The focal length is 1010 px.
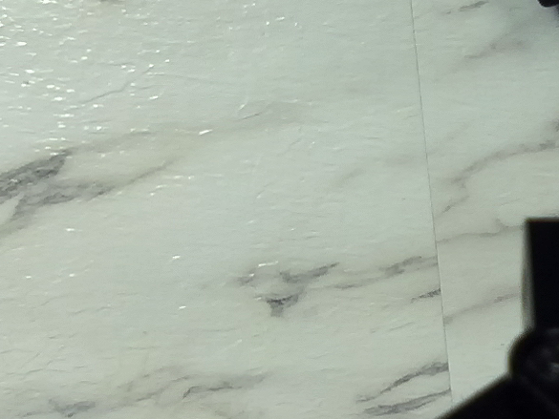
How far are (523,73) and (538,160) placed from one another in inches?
1.66

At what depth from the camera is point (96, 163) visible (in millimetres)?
500

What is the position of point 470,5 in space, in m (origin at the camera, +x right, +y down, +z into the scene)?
(0.088, -0.094, 0.453)

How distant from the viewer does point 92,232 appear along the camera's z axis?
0.508m

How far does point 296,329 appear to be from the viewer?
500 millimetres

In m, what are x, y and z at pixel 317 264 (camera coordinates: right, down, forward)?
(0.020, 0.026, 0.491)

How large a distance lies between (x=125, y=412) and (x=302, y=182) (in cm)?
14.6

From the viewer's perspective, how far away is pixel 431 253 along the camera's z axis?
0.480 metres

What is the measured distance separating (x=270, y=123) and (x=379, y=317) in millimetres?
107

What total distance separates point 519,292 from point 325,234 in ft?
0.320

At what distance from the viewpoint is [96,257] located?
0.510 m

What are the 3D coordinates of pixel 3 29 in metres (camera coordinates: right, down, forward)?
(-0.124, -0.084, 0.495)

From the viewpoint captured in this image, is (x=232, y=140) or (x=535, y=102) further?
(x=232, y=140)

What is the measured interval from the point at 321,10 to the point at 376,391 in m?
0.187

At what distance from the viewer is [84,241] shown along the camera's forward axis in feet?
1.671

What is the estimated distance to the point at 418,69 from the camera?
463mm

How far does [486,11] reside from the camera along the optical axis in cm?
45.2

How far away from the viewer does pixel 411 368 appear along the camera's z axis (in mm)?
493

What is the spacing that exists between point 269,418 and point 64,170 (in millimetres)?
155

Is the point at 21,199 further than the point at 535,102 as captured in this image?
Yes
